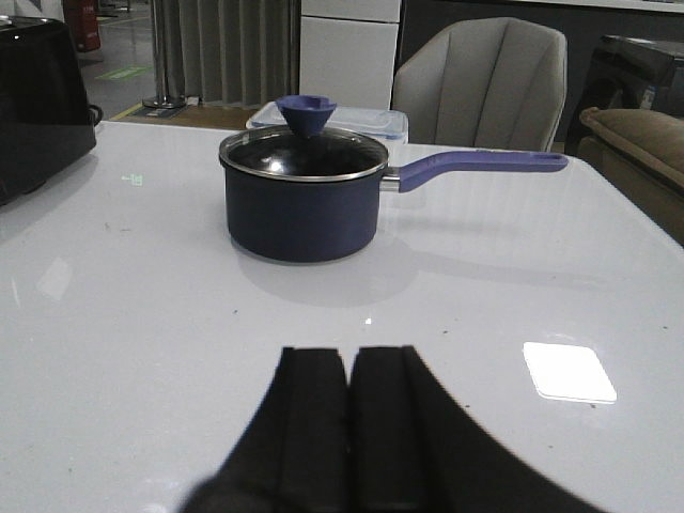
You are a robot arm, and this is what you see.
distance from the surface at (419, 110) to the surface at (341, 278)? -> 118.2 centimetres.
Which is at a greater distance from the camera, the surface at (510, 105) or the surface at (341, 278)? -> The surface at (510, 105).
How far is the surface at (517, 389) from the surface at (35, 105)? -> 58.8 centimetres.
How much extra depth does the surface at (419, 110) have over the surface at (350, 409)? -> 148.1 centimetres.
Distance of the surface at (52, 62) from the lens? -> 63.2 centimetres.
